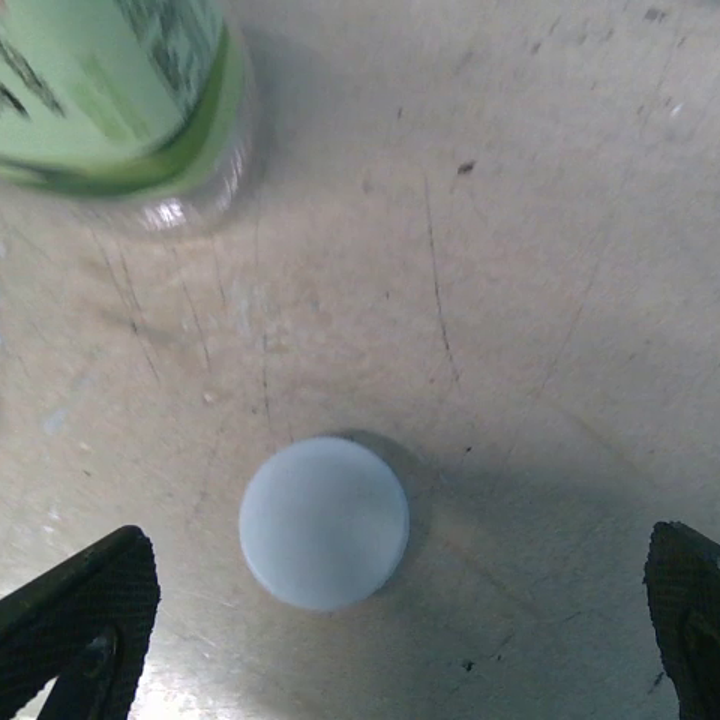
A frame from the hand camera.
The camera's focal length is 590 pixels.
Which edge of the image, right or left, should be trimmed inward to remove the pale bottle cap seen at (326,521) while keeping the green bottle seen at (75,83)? right
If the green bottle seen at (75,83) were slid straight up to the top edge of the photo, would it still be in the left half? yes
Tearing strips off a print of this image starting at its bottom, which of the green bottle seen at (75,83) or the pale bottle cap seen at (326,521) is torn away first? the pale bottle cap
